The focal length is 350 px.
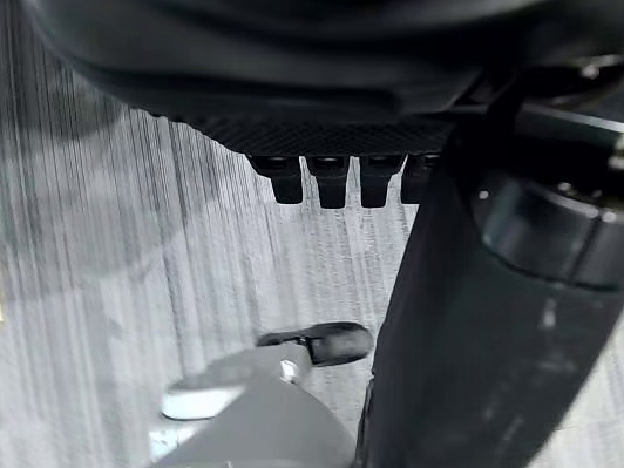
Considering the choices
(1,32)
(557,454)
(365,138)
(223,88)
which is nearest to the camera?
(223,88)

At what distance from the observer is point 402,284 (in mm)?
70

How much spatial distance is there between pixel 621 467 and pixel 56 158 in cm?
111.6

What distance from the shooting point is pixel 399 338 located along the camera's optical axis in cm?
6.9

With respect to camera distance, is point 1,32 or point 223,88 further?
point 1,32

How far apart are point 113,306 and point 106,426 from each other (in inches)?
7.56

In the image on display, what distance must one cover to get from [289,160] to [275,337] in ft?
1.72

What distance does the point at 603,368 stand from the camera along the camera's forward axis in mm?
583

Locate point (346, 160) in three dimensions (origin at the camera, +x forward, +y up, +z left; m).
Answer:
(0.135, 0.028, -0.013)

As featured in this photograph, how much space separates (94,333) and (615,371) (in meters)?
0.91

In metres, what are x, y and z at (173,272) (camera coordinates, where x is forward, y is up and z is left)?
(0.630, -0.066, 0.231)

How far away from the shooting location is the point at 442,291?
0.06 metres

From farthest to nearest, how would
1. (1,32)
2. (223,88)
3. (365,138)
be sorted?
(1,32) → (365,138) → (223,88)

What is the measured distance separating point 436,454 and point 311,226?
563 mm

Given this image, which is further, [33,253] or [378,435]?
[33,253]

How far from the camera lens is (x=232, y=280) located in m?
0.62

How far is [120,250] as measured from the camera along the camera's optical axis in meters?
0.64

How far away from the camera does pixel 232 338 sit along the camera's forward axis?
24.15 inches

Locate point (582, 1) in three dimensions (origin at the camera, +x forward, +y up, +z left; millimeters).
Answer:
(37, 25, -29)

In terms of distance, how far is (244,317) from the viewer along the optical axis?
616mm

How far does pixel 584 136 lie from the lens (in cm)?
4.6

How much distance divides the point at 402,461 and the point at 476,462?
0.02 metres

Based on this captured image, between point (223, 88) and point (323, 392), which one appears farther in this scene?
point (323, 392)
